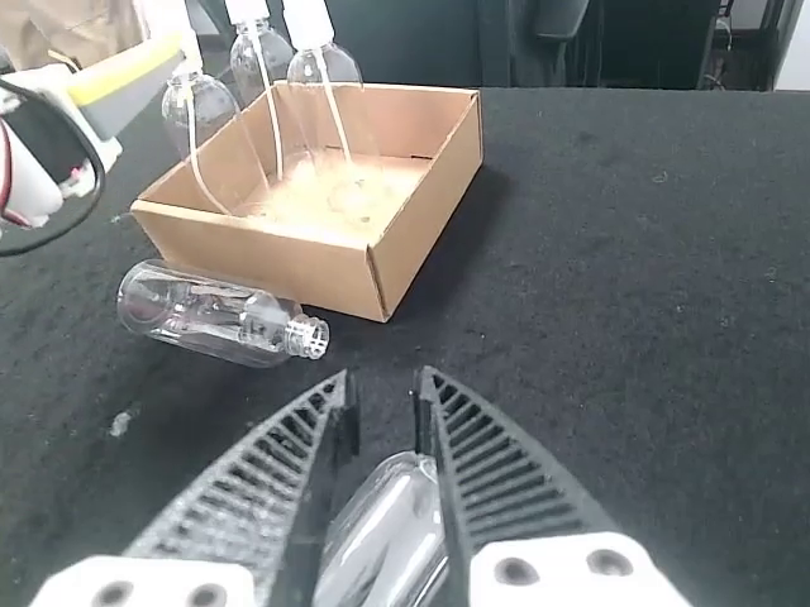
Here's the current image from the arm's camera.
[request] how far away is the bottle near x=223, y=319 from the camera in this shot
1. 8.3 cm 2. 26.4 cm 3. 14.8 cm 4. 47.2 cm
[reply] 2
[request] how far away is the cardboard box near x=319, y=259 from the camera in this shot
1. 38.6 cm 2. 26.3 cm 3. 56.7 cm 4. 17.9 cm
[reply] 2
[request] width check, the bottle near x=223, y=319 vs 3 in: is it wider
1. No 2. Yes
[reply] 1
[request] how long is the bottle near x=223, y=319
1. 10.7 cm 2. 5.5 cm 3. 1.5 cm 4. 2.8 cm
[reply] 1
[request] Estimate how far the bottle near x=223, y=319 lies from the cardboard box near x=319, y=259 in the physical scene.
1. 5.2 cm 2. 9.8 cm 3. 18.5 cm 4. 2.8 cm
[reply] 1
